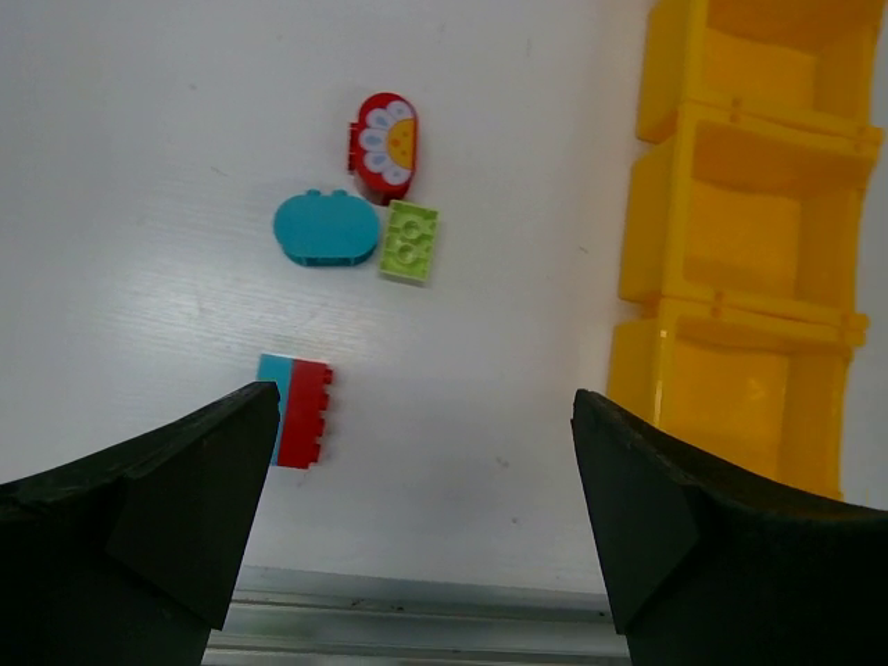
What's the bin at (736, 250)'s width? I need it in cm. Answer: ~16.4 centimeters.
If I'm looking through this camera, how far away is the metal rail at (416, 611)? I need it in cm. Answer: ~36.1 centimeters.
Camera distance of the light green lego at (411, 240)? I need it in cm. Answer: ~35.2 centimeters.
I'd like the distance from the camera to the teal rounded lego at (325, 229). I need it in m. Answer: ~0.327 meters.
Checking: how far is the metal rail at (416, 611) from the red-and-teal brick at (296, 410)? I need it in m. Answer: ~0.161 meters.
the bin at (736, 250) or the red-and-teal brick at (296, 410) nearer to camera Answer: The red-and-teal brick.
